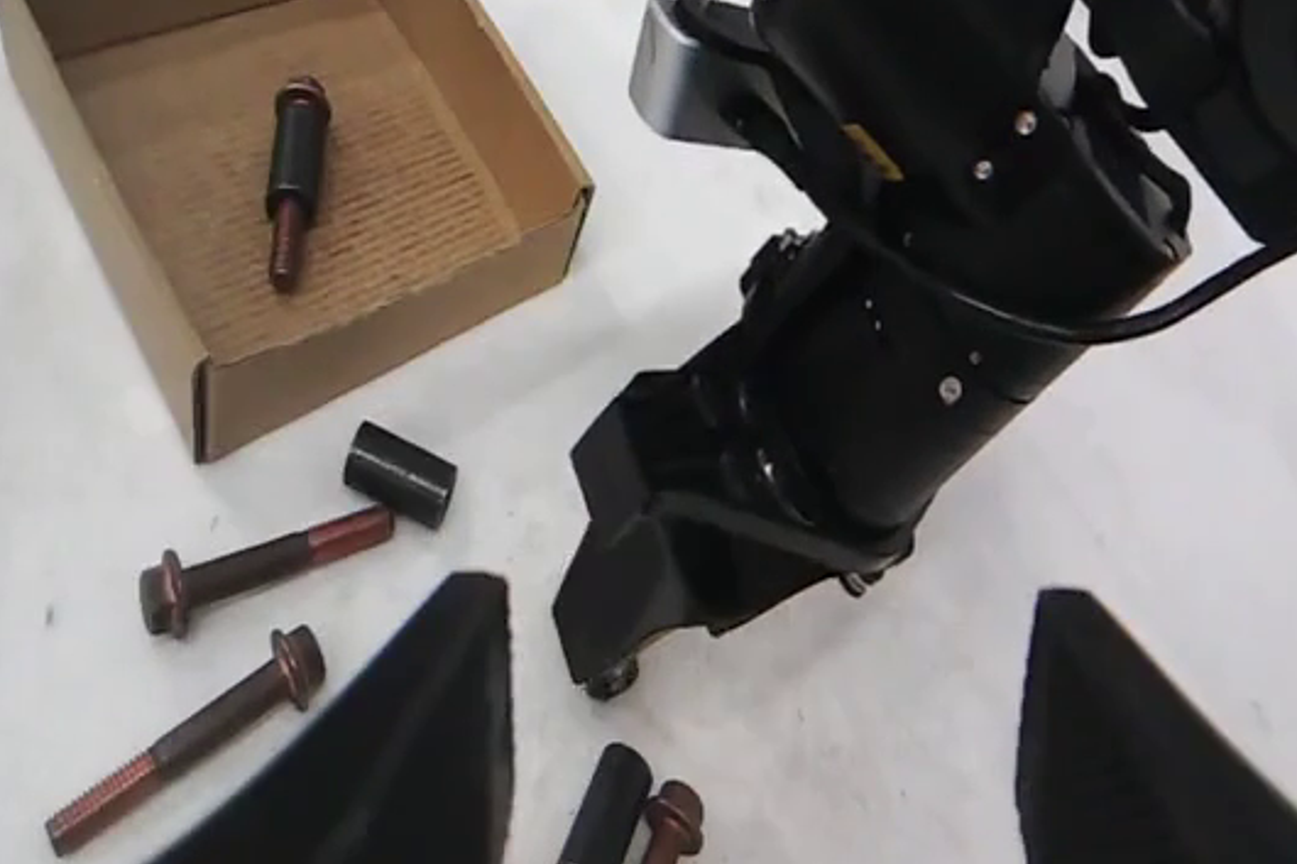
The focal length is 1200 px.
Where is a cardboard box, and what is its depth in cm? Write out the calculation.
Position in the image: (395, 324)
Endpoints: (81, 221), (484, 10)
Size in the image = √((484 − 81)² + (221 − 10)²) = 455 px
Real size ≈ 14.6 cm
Depth = focal length × real size / size in the image = 1200 × 14.6 / 455 = 38.5 cm
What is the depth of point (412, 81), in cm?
45.1
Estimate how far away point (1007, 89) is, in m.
0.239
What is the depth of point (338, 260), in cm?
39.2
